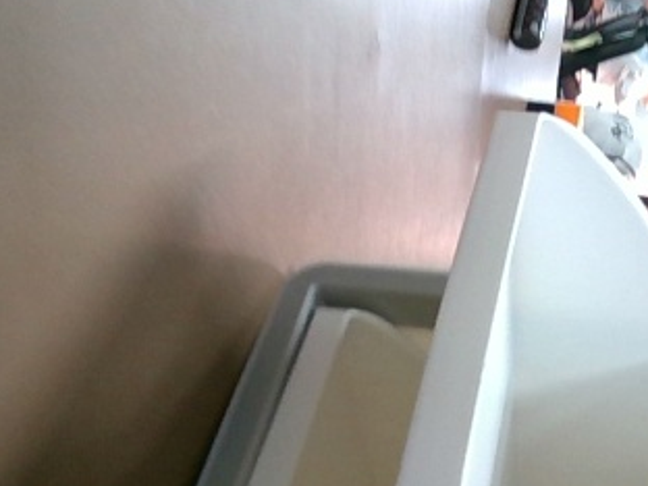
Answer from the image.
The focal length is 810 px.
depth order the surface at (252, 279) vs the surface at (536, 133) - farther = The surface at (252, 279)
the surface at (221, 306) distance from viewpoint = 9.8 in
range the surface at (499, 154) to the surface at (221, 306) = 3.9 in
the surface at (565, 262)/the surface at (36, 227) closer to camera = The surface at (36, 227)
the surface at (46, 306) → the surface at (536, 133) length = 4.7 in
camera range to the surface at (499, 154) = 7.6 in
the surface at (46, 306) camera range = 6.9 in
